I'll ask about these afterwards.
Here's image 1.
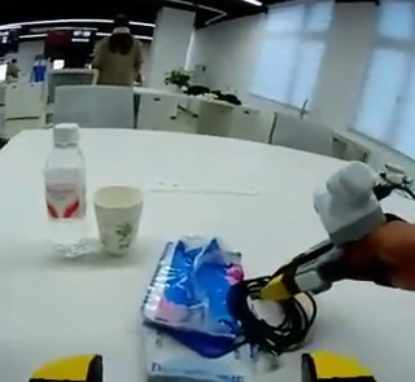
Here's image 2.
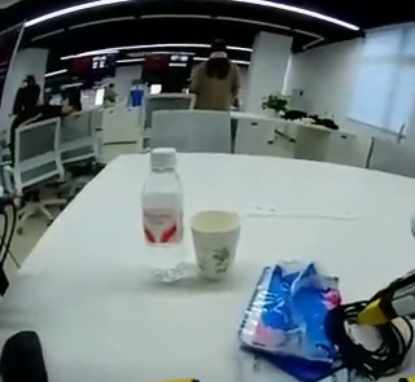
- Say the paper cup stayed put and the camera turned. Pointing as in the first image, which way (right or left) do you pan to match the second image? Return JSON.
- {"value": "left"}
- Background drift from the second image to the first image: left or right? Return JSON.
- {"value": "left"}
